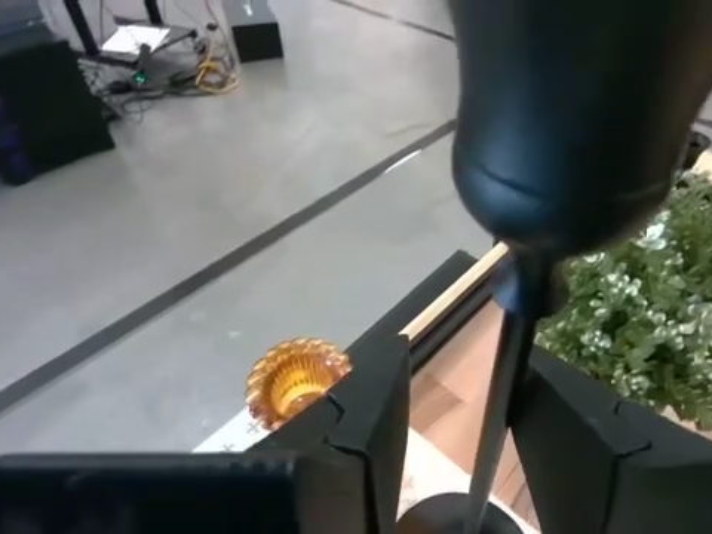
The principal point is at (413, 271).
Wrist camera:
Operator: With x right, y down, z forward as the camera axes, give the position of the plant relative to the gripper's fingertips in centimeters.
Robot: (13.0, 0.9, 14.1)
